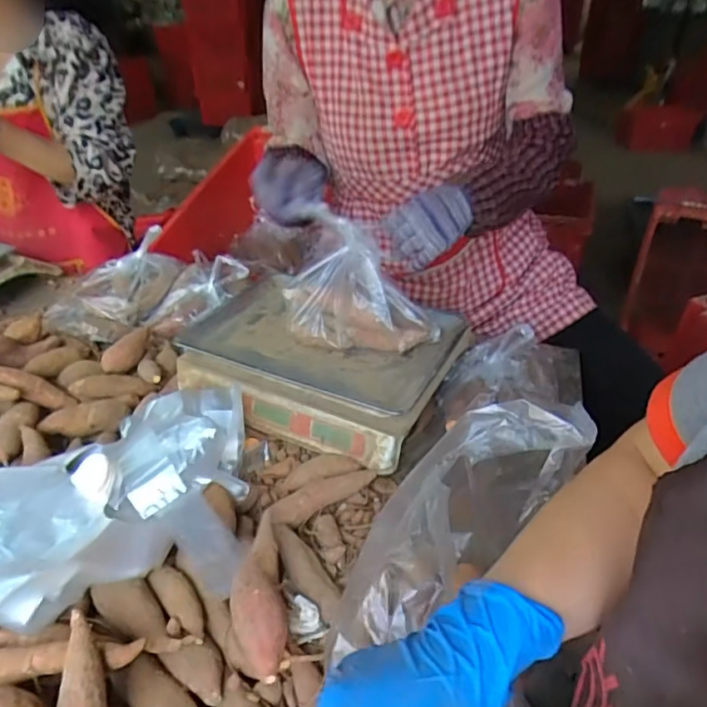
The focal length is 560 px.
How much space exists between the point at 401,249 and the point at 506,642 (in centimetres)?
51.6

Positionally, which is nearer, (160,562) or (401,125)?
(160,562)

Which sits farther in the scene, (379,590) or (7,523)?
(7,523)

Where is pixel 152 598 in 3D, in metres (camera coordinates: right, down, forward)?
(-0.164, 0.200, 0.455)

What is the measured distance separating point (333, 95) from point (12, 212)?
720mm

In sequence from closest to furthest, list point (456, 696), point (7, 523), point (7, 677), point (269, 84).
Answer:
point (456, 696) < point (7, 677) < point (7, 523) < point (269, 84)

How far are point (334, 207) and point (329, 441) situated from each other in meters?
0.498

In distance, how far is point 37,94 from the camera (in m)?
1.075

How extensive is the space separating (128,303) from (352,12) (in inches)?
22.15

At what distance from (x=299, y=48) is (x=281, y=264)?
60.5 cm

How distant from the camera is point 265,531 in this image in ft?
1.722

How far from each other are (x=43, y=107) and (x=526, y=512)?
3.785 feet

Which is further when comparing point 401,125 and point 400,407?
point 401,125

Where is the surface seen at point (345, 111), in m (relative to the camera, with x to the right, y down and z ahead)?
(-0.012, -0.376, 0.866)

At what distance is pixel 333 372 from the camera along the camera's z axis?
0.710 metres

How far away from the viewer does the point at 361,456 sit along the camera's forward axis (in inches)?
25.82

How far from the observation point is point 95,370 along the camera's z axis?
2.630 ft

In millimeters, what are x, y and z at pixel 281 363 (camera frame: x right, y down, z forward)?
(-94, 14, 726)

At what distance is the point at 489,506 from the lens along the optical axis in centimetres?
46.2

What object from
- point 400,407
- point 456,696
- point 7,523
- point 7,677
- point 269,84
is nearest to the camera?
point 456,696

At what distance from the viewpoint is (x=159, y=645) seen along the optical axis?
42.7 cm

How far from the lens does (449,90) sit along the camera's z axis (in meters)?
0.822

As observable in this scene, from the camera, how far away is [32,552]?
18.21 inches
